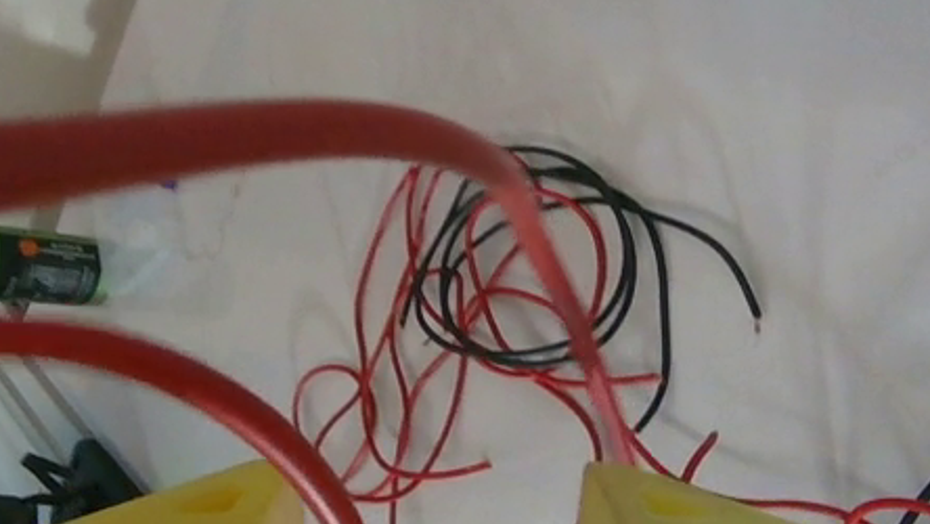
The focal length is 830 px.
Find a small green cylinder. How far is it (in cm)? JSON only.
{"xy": [15, 263], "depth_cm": 52.7}
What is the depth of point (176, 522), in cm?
7.5
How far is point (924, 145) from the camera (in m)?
0.277
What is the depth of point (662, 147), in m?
0.337
